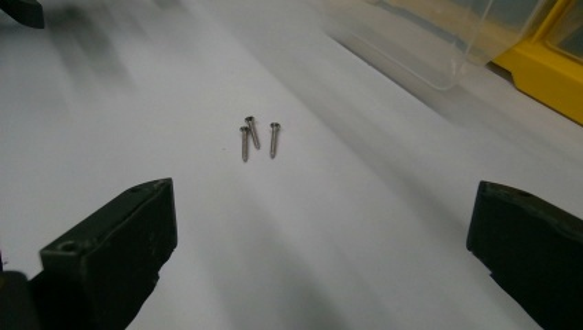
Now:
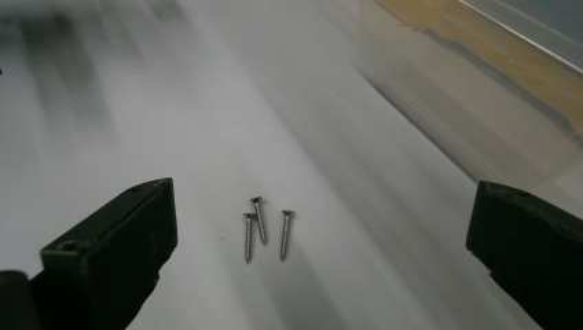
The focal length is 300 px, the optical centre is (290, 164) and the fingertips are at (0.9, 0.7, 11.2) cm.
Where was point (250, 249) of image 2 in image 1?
[247, 152]
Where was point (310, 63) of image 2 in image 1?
[288, 30]
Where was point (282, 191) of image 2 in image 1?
[270, 112]
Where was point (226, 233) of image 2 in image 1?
[226, 144]
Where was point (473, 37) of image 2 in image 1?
[414, 1]
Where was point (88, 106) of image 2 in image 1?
[107, 66]
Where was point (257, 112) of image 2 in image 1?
[247, 64]
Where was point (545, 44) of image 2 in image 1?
out of view
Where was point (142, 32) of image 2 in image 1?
[147, 17]
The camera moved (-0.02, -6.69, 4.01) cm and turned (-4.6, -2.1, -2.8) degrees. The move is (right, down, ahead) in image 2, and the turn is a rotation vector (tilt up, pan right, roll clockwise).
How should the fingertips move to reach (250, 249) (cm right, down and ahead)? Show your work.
Match in image 1: (247, 152)
Lens distortion: small
Without the rotation = (247, 152) rotated by (4.6, 2.1, 2.8) degrees = (259, 126)
Shift in y = 126 − 249 = -123 px
Pixels from centre = 126 − 164 = -38 px
Depth = (focal length × move down − pixels from centre × move ahead) ÷ shift = (300 × (-6.69) − (-38) × 4.01) ÷ (-123) = (-2007 − (-152.38)) ÷ (-123) = -1854.62 ÷ (-123) = 15.1 cm
Right of the camera = (x − centre x) × depth ÷ focal length = (250 − 290) × 15.1 ÷ 300 = -2.0 cm
Down from the camera = (y − centre y) × depth ÷ focal length = (249 − 164) × 15.1 ÷ 300 = 4.3 cm
Offset = (right, down, depth) − fingertips = (-2.0, 4.3, 15.1) − (0.9, 0.7, 11.2) = (-2.9, 3.6, 3.9) cm
Between the fingers? no
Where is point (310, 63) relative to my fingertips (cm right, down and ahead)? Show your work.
Match in image 1: (288, 30)
Lens distortion: small
Without the rotation = (288, 30) rotated by (4.6, 2.1, 2.8) degrees = (307, 0)
Shift in y = 0 − 63 = -63 px
Pixels from centre = 0 − 164 = -164 px
Depth = (focal length × move down − pixels from centre × move ahead) ÷ shift = (300 × (-6.69) − (-164) × 4.01) ÷ (-63) = (-2007 − (-657.64)) ÷ (-63) = -1349.36 ÷ (-63) = 21.4 cm
Right of the camera = (x − centre x) × depth ÷ focal length = (310 − 290) × 21.4 ÷ 300 = 1.4 cm
Down from the camera = (y − centre y) × depth ÷ focal length = (63 − 164) × 21.4 ÷ 300 = -7.2 cm
Offset = (right, down, depth) − fingertips = (1.4, -7.2, 21.4) − (0.9, 0.7, 11.2) = (0.5, -7.9, 10.2) cm
Between the fingers? no
